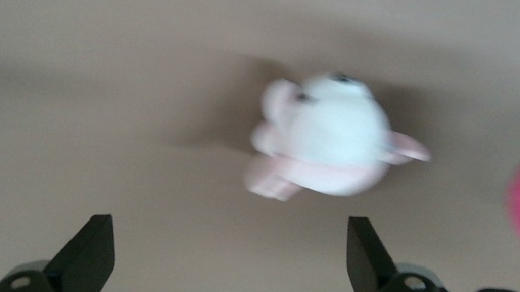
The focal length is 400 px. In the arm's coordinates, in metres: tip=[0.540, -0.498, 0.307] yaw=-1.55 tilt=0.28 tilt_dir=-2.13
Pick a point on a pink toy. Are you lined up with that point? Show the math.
Pink toy: at (326, 141)
Where the gripper would land: (184, 84)
Offset right in the picture: about 0.107 m
Offset up in the picture: about -0.022 m
Picture right, in the arm's axes = (cos(yaw), sin(yaw)) = (cos(-1.55), sin(-1.55)) = (0.021, -1.000)
Picture up, in the arm's axes = (-sin(yaw), cos(yaw)) = (1.000, 0.021)
Move = offset right * picture right + offset up * picture up = 0.107 * (0.021, -1.000) + (-0.022) * (1.000, 0.021) = (-0.020, -0.107) m
New position = tip + move = (0.540, -0.498) + (-0.020, -0.107) = (0.520, -0.605) m
Length of the move = sqrt((-0.020)^2 + (-0.107)^2) = 0.109 m
Lined up (within 0.02 m)? 0.109 >= 0.02, so no
